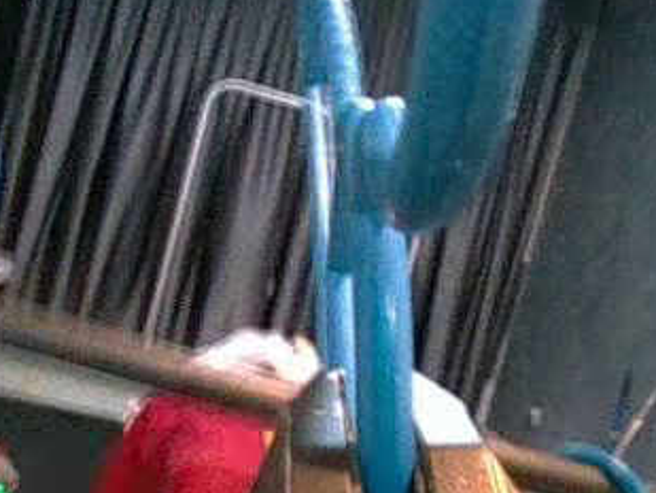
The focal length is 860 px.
Tell me the distance from the viewpoint to the surface at (260, 489). about 3.1 inches
Give me the range from the camera to the surface at (376, 200). about 3.1 inches
How far into the scene is the surface at (417, 79), counting from the camera? about 2.5 inches
Find the depth of the surface at (387, 398). about 3.2 inches
Report the depth value at the surface at (334, 253). about 3.8 inches
